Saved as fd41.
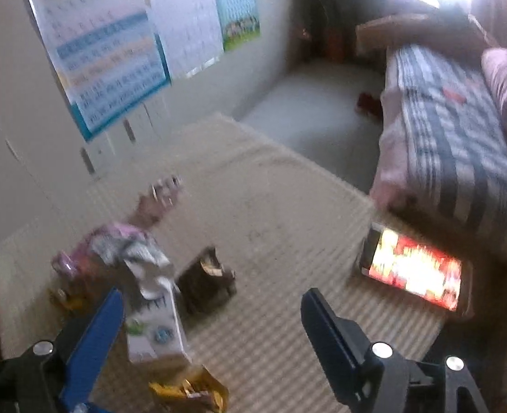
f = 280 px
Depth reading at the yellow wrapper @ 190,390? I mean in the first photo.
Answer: 8.2 inches
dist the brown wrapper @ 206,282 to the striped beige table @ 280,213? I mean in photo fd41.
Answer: 5.8 inches
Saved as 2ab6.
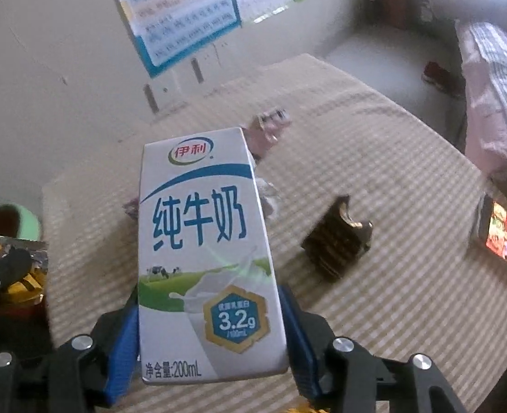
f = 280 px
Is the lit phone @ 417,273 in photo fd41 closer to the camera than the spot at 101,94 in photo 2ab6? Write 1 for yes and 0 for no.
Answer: 1
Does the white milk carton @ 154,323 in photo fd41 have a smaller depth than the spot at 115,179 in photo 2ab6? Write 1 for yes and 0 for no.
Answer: 1
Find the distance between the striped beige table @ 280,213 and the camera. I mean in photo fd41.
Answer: 14.8 inches
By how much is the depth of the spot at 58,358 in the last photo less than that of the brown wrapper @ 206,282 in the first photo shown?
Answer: 8.5 inches
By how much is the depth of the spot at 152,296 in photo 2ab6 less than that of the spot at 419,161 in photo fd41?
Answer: 10.8 inches
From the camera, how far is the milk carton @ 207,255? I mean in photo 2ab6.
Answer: 4.0 inches
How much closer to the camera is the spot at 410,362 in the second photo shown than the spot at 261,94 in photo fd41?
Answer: 60.5 inches
